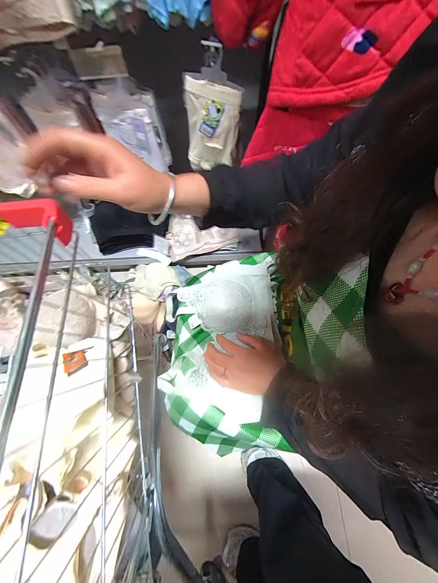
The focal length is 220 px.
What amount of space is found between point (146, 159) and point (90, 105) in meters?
0.17

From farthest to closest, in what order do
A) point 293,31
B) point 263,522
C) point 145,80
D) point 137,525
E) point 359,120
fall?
point 145,80 > point 263,522 > point 137,525 > point 293,31 > point 359,120

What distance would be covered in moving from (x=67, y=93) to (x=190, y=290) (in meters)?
0.62

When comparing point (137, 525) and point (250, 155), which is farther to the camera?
point (250, 155)

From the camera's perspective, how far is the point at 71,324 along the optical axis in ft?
1.35

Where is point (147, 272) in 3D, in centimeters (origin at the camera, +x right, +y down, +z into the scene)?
(-29.4, -7.9, 90.2)

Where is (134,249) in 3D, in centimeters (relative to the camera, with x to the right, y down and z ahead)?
(-35.5, -17.9, 93.1)

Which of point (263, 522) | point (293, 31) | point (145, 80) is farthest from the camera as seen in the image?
point (145, 80)

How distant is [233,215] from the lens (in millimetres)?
332

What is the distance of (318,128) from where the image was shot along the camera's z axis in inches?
14.70

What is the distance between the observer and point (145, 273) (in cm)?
89.6

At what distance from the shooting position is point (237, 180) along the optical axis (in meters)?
0.31

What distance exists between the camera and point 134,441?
37.8 cm

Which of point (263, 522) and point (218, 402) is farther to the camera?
point (263, 522)

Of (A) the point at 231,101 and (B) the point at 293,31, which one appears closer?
(B) the point at 293,31

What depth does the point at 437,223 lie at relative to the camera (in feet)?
0.57

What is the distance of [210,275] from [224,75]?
436 mm

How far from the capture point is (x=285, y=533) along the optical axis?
0.45m

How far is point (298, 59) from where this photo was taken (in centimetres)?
30.8

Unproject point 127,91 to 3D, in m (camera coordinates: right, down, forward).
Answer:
(-0.227, -0.494, 0.544)

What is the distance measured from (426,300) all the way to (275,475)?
2.178 ft

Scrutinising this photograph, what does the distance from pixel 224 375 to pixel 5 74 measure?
884 millimetres

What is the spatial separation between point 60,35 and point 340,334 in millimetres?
671
